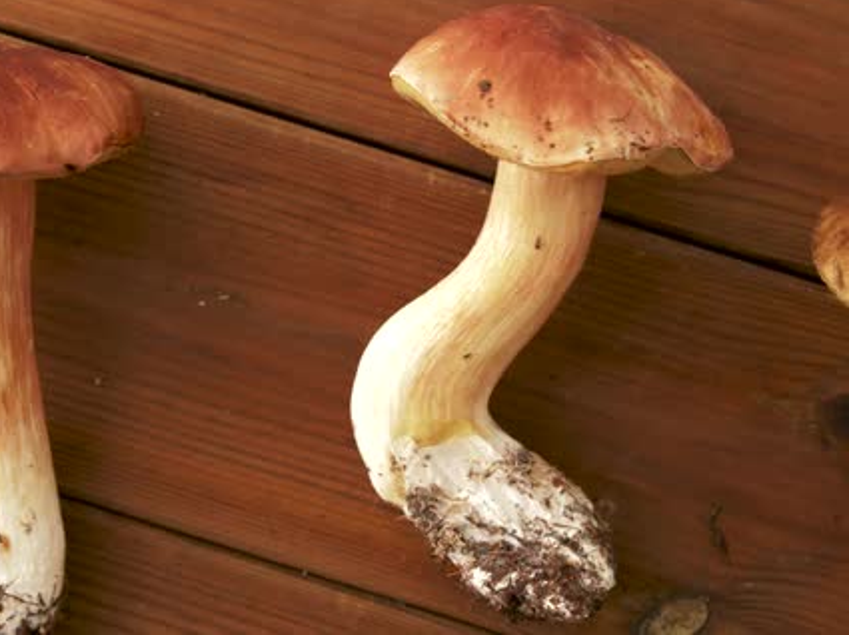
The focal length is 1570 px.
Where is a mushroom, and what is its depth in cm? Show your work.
Location: (514, 288)
Endpoints: (466, 582), (562, 12)
Size in pixels = √((562 - 466)² + (582 - 12)²) = 578 px
Physical size ≈ 13.8 cm
Depth = focal length · physical size / size in pixels = 1570 · 13.8 / 578 = 37.5 cm
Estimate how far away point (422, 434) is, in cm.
38.7
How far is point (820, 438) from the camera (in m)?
0.41
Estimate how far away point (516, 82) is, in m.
0.34
